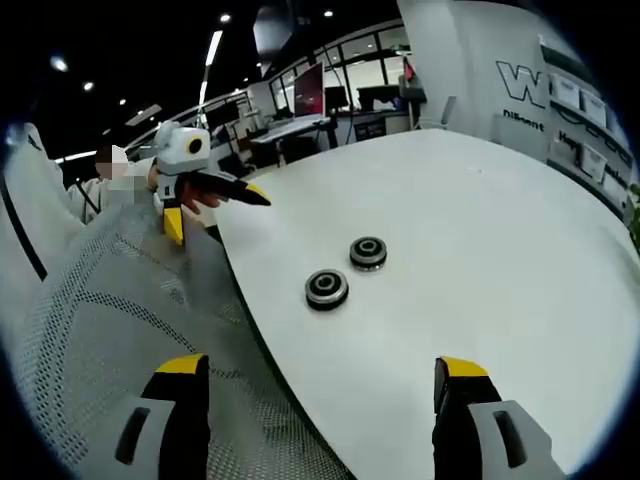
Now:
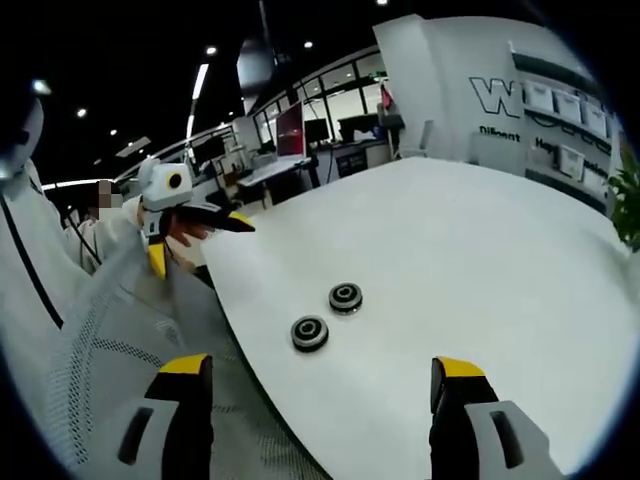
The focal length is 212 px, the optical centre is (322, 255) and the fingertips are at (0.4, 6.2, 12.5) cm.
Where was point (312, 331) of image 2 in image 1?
[330, 286]
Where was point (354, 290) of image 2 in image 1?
[378, 245]
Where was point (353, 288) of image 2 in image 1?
[377, 242]
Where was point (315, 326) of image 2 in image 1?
[334, 281]
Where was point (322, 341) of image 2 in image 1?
[341, 298]
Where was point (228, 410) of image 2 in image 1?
[228, 376]
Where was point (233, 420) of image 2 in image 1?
[233, 388]
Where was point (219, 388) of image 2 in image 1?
[219, 350]
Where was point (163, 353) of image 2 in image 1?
[165, 313]
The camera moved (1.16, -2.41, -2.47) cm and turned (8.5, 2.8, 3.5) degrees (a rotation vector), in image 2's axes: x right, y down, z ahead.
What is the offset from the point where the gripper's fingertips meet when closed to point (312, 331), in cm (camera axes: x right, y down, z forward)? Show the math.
Match in image 1: (330, 286)
Lens distortion: too large to triangulate
Depth ≈ 22.8 cm
Right of the camera ≈ -1.1 cm
Down from the camera ≈ 8.6 cm
Offset = (right, down, depth) - fingertips = (-1.1, 8.6, 22.8) - (0.4, 6.2, 12.5) = (-1.5, 2.4, 10.3) cm
Between the fingers? no
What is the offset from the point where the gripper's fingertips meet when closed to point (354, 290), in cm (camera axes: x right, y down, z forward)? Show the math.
Match in image 1: (378, 245)
Lens distortion: small
Without the rotation = (378, 245) rotated by (-8.5, -2.8, -3.5) degrees = (367, 273)
Shift in y = 273 - 290 = -17 px
Pixels from centre = 273 - 255 = 18 px
Depth = (focal length × move down - pixels from centre × move ahead) / shift = (212 × (-2.41) - 18 × (-2.47)) / (-17) = (-510.92 - (-44.46)) / (-17) = -466.46 / (-17) = 27.4 cm
Right of the camera = (x - centre x) × depth / focal length = (354 - 322) × 27.4 / 212 = 4.1 cm
Down from the camera = (y - centre y) × depth / focal length = (290 - 255) × 27.4 / 212 = 4.5 cm
Offset = (right, down, depth) - fingertips = (4.1, 4.5, 27.4) - (0.4, 6.2, 12.5) = (3.7, -1.7, 14.9) cm
Between the fingers? no
